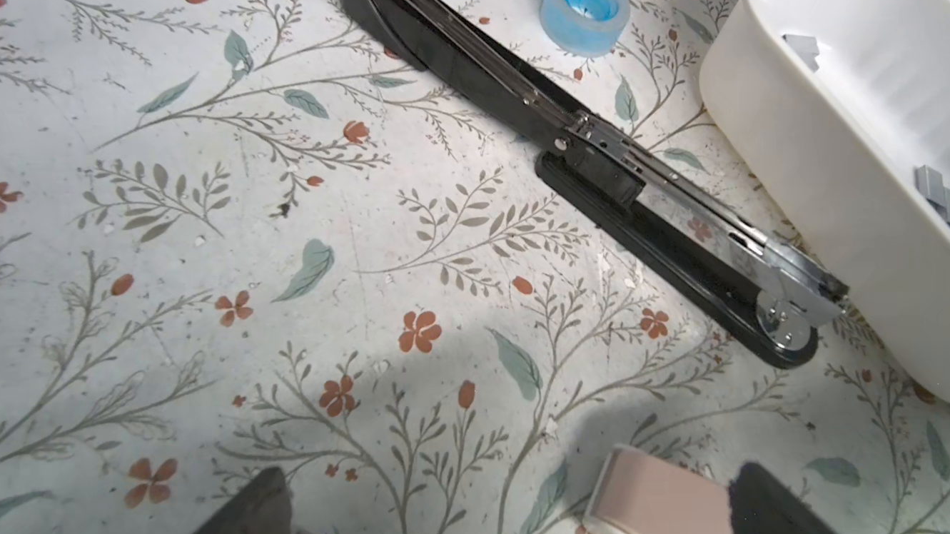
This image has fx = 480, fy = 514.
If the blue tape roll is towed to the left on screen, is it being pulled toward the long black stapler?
no
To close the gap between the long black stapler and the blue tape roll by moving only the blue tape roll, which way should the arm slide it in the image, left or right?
right
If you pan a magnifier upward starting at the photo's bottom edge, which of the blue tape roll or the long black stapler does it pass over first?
the long black stapler
